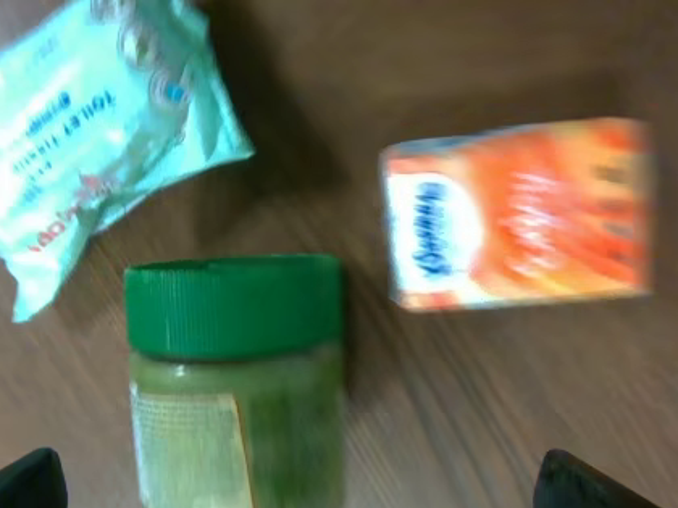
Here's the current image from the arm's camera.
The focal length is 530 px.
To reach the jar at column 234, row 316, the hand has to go left.
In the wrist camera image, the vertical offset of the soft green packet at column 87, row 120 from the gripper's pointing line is fifty-two millimetres up.
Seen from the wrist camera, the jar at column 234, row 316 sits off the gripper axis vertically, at nine millimetres up.
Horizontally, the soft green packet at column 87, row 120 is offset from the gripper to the left.
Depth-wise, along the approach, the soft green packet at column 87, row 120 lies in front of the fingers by ninety-five millimetres.
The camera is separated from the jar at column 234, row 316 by one hundred thirty-three millimetres.
